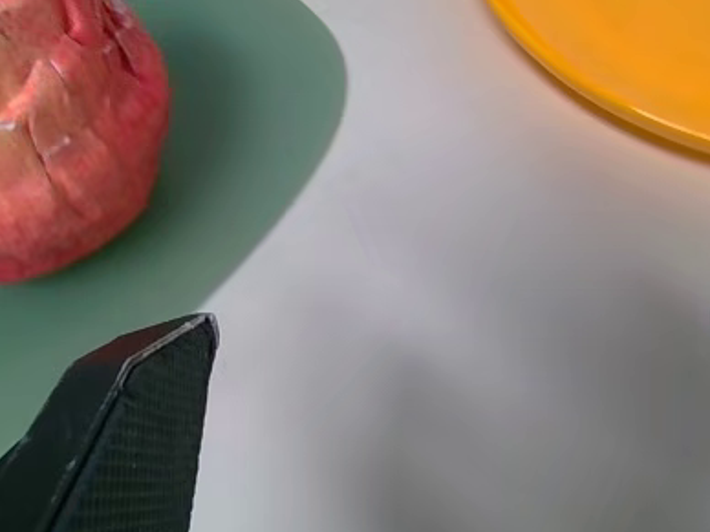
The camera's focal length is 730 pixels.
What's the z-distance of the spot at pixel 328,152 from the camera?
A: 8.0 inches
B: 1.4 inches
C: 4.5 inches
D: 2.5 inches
A

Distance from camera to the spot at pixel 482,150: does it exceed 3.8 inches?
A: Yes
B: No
A

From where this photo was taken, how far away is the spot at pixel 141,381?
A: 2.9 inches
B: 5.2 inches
A

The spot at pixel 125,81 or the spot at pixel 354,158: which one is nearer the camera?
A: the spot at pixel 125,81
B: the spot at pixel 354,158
A

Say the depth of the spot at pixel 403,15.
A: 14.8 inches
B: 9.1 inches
B

